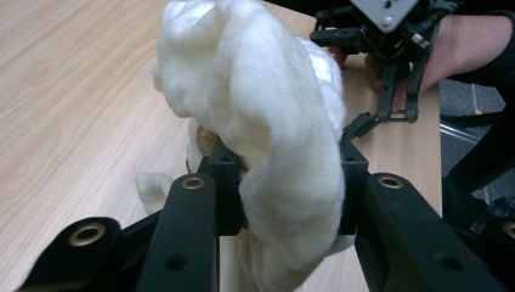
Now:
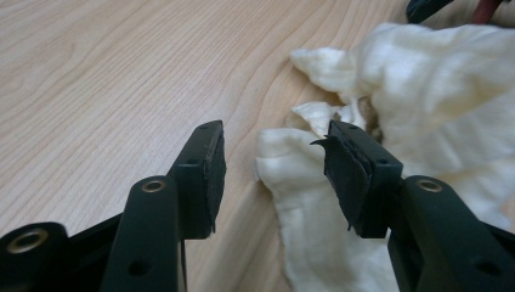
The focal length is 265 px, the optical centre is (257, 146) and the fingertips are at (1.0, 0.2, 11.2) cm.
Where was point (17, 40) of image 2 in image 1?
[17, 137]
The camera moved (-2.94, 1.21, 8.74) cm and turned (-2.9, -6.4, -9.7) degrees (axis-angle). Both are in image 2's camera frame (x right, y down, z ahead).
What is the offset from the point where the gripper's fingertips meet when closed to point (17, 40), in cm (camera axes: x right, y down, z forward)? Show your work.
Same point in image 1: (17, 137)
Lens distortion: small
Without the rotation = (17, 137) rotated by (2.9, 6.4, 9.7) degrees = (70, 90)
Parallax in x = 70 - 17 = 53 px
Pixels from centre = 70 - 257 = -187 px
Depth = (focal length * move right - pixels from centre * move ahead) / parallax = (265 * (-2.94) - (-187) * 8.74) / 53 = (-779.1 - (-1634.38)) / 53 = 855.28 / 53 = 16.1 cm
Right of the camera = (x - centre x) * depth / focal length = (17 - 257) * 16.1 / 265 = -14.6 cm
Down from the camera = (y - centre y) * depth / focal length = (40 - 146) * 16.1 / 265 = -6.4 cm
Offset = (right, down, depth) - fingertips = (-14.6, -6.4, 16.1) - (1.0, 0.2, 11.2) = (-15.6, -6.6, 4.9) cm
Between the fingers? no
